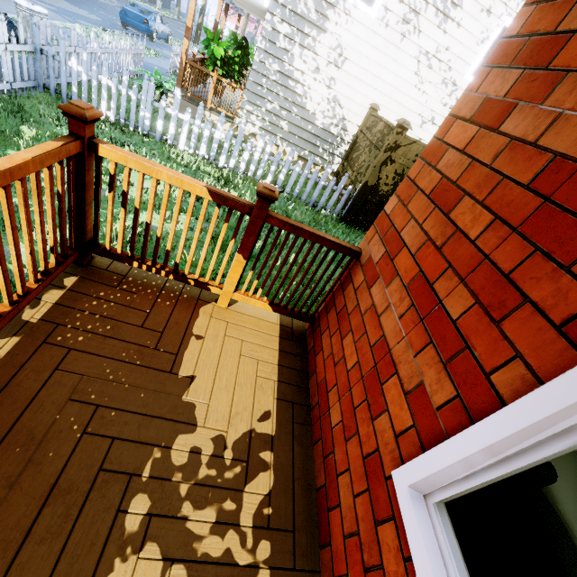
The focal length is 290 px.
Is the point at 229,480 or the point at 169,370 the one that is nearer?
the point at 229,480

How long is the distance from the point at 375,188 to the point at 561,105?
6269 mm

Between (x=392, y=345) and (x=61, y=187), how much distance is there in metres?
2.01

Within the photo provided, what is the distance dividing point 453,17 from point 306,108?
4160 millimetres

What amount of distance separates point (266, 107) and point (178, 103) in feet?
11.2

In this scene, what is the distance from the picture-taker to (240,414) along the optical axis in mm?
1831

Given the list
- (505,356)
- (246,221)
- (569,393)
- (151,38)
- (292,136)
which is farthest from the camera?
(151,38)

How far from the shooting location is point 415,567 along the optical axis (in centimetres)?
96

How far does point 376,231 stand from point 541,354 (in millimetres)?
1335

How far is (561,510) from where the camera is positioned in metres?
1.87

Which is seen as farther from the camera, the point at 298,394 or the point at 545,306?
the point at 298,394

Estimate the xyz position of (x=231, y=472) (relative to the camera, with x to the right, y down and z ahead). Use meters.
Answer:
(-0.31, 1.00, 1.57)

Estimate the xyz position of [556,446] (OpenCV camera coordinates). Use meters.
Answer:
(0.70, 0.41, 0.75)

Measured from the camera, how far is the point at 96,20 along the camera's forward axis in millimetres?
14984

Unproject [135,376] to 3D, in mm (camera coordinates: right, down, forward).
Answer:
(-917, 528, 1731)

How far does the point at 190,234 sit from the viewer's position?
4.16 meters

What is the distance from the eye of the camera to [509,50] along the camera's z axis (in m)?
1.38

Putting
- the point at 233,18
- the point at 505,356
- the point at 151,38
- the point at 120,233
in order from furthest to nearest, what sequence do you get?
the point at 233,18
the point at 151,38
the point at 120,233
the point at 505,356

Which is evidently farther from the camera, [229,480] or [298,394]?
[298,394]

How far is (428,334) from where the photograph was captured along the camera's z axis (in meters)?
1.27

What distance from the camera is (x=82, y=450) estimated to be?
1.38m

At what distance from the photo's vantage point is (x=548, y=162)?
1.01m

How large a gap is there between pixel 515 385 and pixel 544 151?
84 cm
